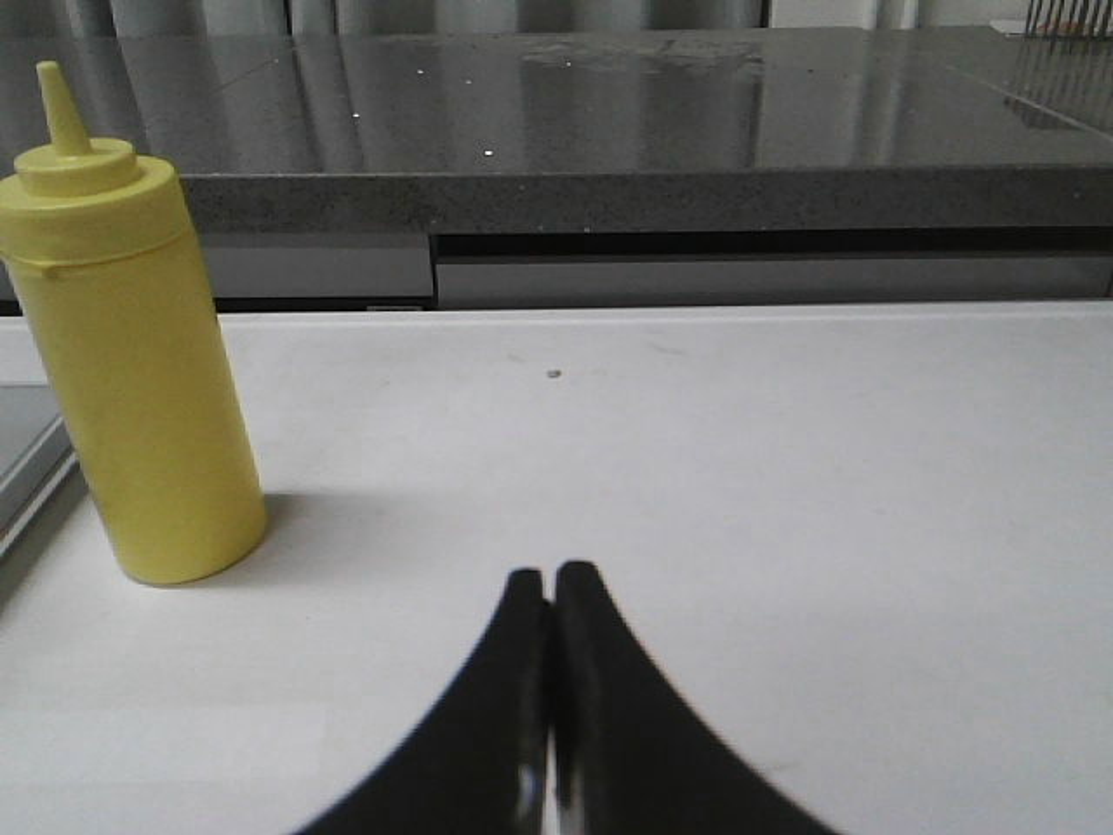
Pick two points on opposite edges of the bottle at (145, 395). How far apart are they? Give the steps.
True span ≈ 19.6 cm
Opposite edges: (40, 63), (202, 576)
Apparent span = sqrt((202 - 40)^2 + (576 - 63)^2) = 538 px
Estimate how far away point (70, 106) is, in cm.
28.4
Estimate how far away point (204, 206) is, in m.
0.543
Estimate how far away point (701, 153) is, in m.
0.564
